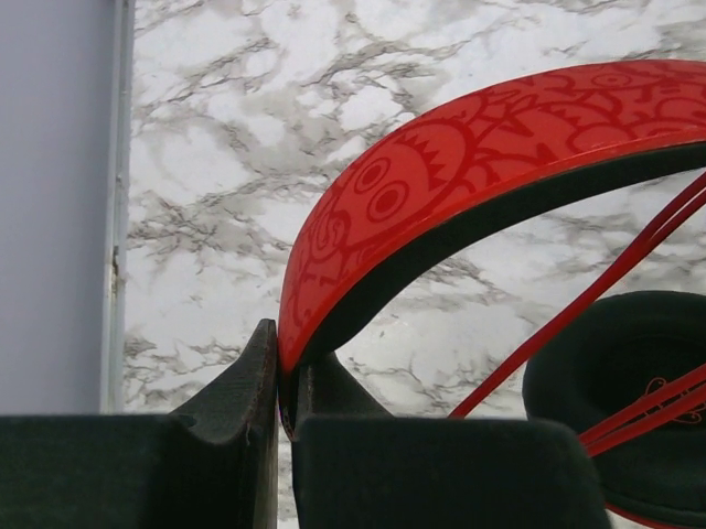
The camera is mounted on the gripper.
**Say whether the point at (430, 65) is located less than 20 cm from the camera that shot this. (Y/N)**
N

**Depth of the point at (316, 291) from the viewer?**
10.0 cm

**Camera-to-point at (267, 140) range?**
47.4 cm

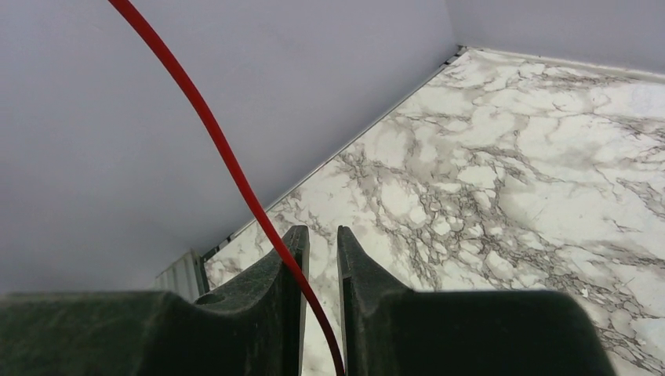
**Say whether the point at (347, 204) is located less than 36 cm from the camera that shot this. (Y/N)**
N

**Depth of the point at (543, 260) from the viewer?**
37.7 cm

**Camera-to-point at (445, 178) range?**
51.9 cm

